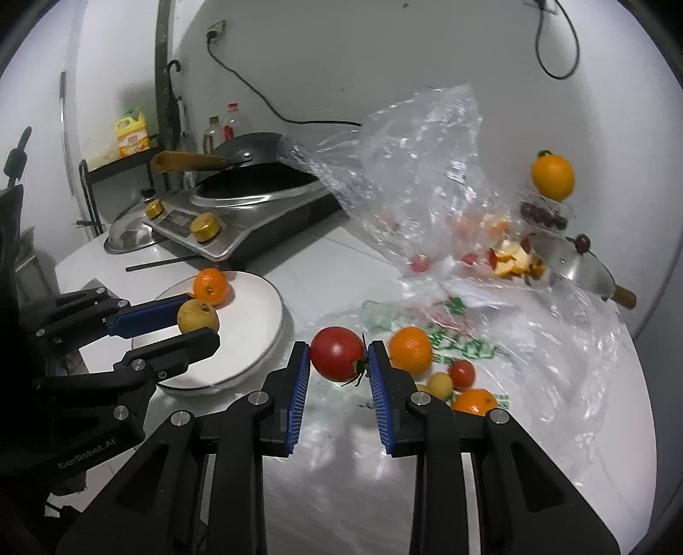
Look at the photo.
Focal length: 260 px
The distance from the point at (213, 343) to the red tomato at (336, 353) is 0.069 m.
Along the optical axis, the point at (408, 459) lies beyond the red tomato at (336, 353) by 0.048 m.
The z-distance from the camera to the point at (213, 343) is 0.129 m.
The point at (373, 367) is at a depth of 0.105 m.
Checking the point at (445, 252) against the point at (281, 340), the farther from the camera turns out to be the point at (445, 252).
